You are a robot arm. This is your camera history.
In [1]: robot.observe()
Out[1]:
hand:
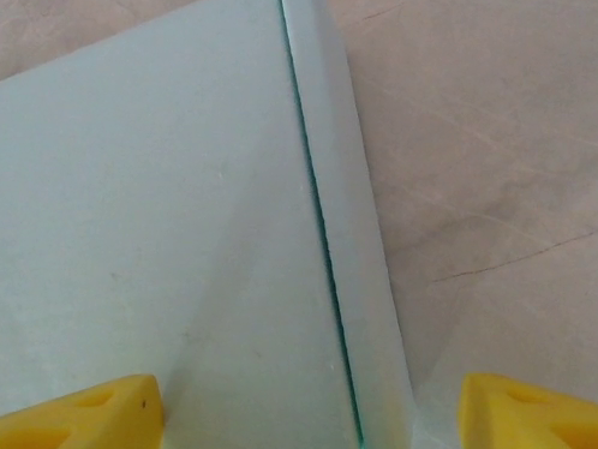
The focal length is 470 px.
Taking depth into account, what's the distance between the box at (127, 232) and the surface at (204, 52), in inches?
1.6 in.
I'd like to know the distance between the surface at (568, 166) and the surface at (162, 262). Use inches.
3.9 in.
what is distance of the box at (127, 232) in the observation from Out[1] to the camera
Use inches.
4.0 in.
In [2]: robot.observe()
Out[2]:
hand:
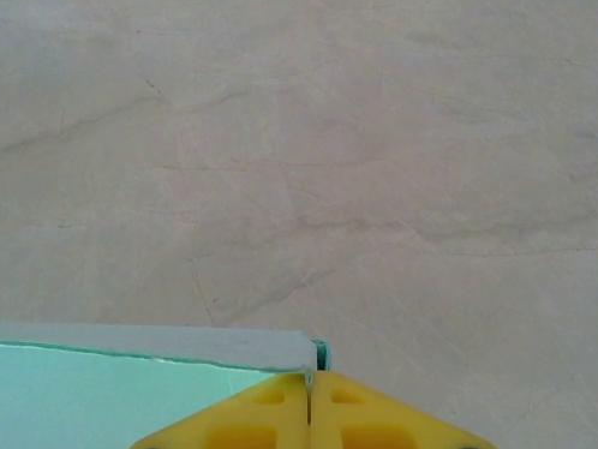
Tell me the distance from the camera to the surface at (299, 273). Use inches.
9.4 in.
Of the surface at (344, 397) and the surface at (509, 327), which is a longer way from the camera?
The surface at (509, 327).
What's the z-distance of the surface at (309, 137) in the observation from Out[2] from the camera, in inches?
11.2 in.
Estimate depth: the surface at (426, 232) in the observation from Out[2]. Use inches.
9.7 in.
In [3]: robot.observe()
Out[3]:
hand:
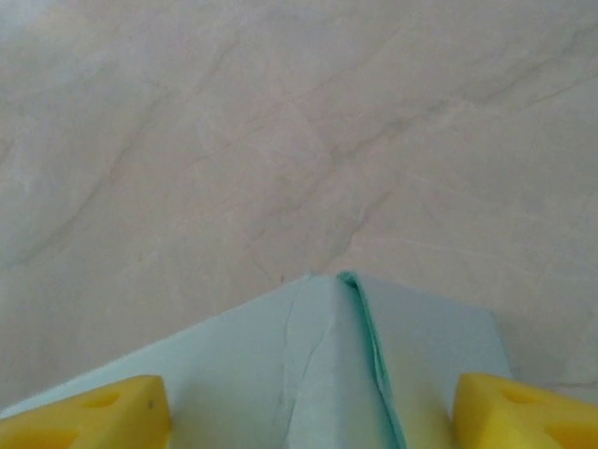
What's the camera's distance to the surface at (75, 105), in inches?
14.3 in.
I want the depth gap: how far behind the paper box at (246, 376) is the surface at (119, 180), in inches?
8.5 in.
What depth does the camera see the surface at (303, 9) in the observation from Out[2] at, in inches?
13.7 in.
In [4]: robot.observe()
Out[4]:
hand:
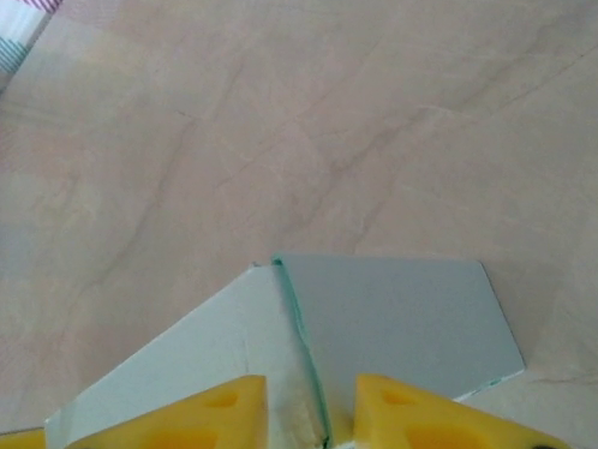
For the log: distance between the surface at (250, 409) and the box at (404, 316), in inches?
2.4 in.
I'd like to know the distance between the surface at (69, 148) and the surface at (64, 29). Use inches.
6.2 in.
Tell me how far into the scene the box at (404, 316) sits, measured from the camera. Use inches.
5.0 in.
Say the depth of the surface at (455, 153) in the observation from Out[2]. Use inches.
10.6 in.
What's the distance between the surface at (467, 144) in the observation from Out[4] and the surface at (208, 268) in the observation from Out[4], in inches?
6.9 in.
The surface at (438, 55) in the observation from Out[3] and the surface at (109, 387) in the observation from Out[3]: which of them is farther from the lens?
The surface at (438, 55) in the observation from Out[3].
